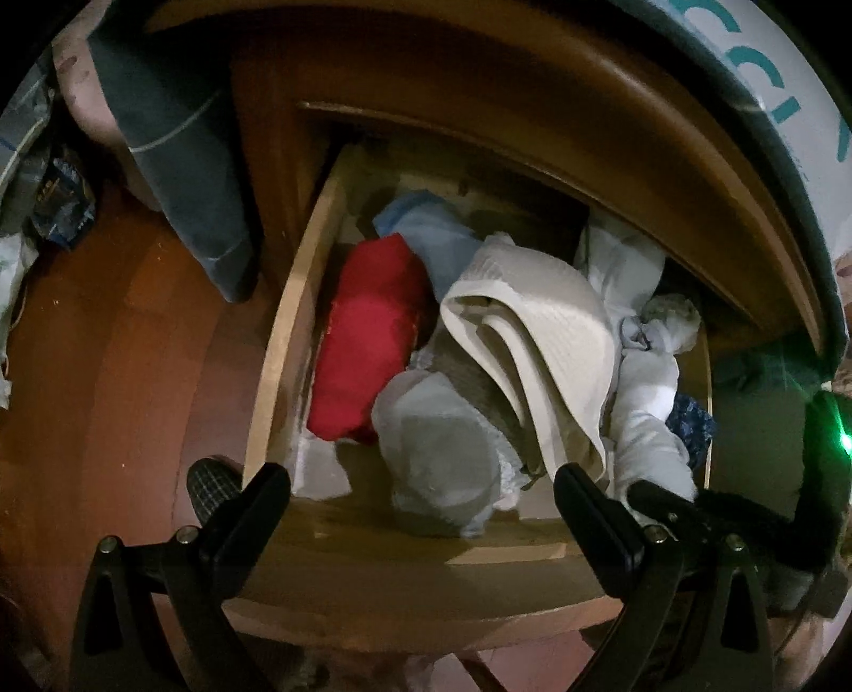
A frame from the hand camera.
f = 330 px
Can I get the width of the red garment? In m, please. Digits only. 0.053
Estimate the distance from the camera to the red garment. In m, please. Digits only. 0.181
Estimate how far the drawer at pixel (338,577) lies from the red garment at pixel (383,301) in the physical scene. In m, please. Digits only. 0.143
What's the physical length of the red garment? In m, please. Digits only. 0.123
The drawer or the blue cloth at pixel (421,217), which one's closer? drawer
